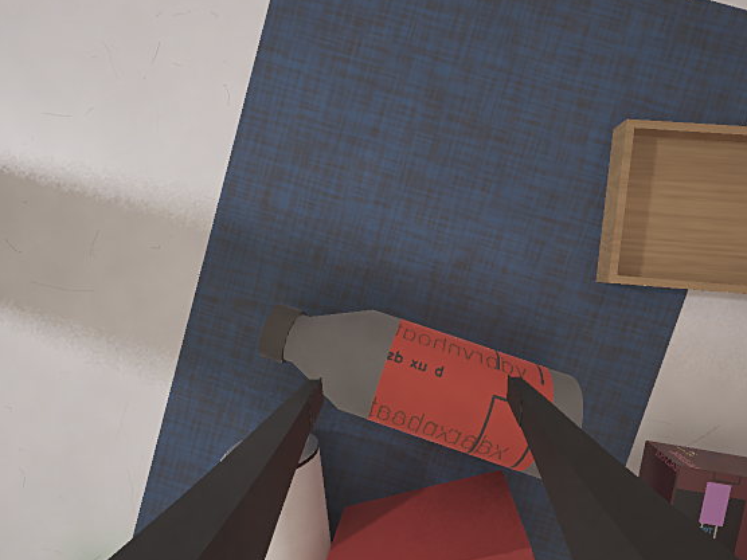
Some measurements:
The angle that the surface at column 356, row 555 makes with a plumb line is 0°.
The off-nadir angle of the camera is 8°.
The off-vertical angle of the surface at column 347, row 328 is 38°.
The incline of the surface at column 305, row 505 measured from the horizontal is 57°.
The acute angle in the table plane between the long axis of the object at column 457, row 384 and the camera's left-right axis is 18°.
